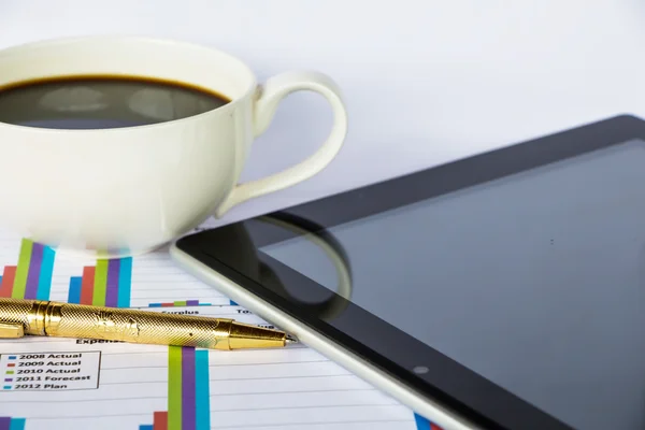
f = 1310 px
I'd like the distance from the camera to point (210, 100). About 0.407m
Is the pen barrel at (135, 327) at less than 0.9m from the camera? Yes or no? Yes
Where along the depth axis is the coffee cup handle at (266, 118), counting from the camera? About 0.403m
Work out how far point (468, 15) is from the camera's viewpoint. About 0.478m
From the camera, how far is point (344, 202)? About 0.433m
Please report the distance between the lens and point (558, 243). About 0.410m
How far would I have to move to get from the pen barrel at (135, 327) to the coffee cup handle at (266, 118) in a straight line? About 0.081m
